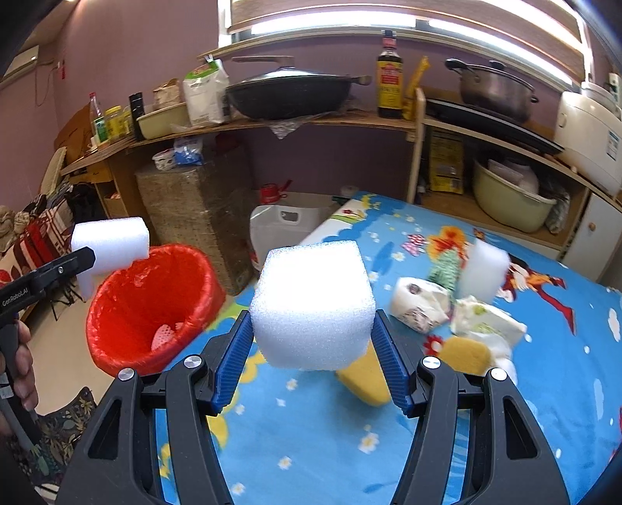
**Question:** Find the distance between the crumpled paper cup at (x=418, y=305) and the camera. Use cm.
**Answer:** roughly 23.0 centimetres

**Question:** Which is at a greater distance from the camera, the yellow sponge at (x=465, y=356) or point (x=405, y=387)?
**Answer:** the yellow sponge at (x=465, y=356)

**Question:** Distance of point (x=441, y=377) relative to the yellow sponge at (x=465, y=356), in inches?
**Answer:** roughly 5.7 inches

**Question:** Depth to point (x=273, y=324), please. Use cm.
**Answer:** roughly 11.2 centimetres

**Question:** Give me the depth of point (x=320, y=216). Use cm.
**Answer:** roughly 68.9 centimetres

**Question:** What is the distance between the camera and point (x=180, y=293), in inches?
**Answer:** roughly 17.9 inches

